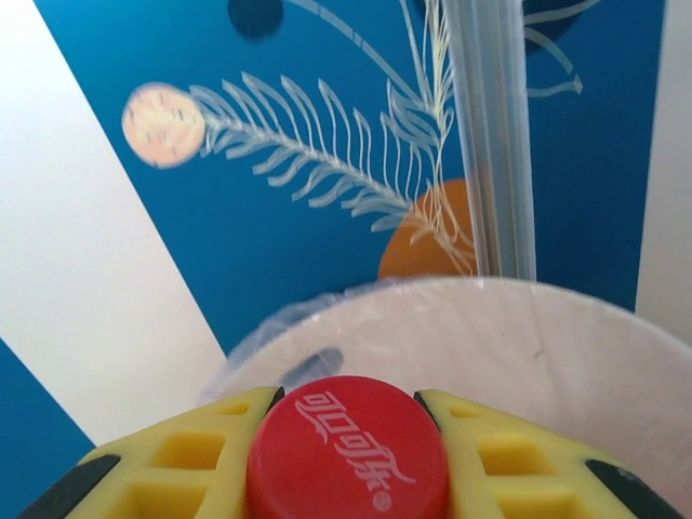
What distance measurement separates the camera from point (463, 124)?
0.351 m

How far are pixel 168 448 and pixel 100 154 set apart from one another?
0.829 feet

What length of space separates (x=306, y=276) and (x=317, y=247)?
2.7cm

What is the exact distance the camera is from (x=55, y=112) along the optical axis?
0.821 ft

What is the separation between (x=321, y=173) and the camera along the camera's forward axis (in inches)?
12.84

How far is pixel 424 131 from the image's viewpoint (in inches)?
13.57

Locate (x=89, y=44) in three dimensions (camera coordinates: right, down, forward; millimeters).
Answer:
(-148, -125, 244)

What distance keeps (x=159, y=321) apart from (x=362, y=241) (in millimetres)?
173

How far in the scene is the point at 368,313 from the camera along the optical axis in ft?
0.950

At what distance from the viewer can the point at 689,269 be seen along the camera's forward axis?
0.258 m

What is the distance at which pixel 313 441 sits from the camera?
6.8 centimetres

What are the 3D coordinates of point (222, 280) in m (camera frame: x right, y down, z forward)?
(-0.094, 0.016, 0.329)

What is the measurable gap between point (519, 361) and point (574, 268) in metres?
0.128

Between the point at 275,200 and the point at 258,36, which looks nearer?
the point at 258,36

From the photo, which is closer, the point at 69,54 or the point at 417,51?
the point at 69,54

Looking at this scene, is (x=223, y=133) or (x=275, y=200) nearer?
(x=223, y=133)

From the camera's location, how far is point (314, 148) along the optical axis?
317 millimetres

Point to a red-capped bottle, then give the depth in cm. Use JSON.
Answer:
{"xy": [346, 454], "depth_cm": 6.5}
